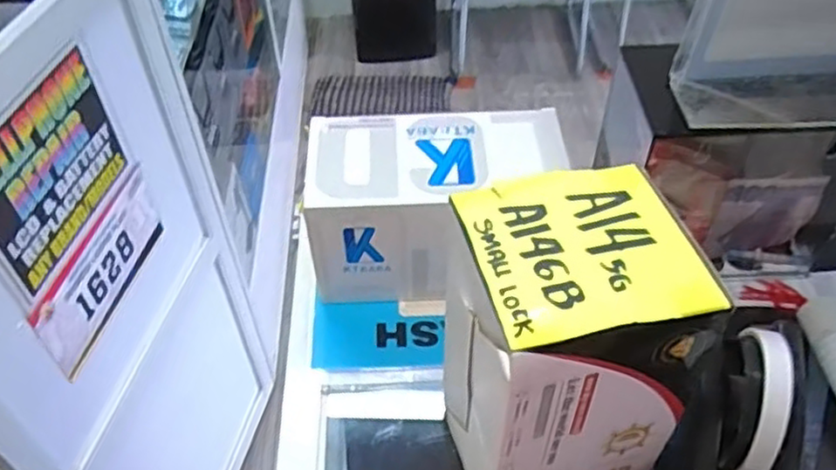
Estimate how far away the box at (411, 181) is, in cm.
50.2
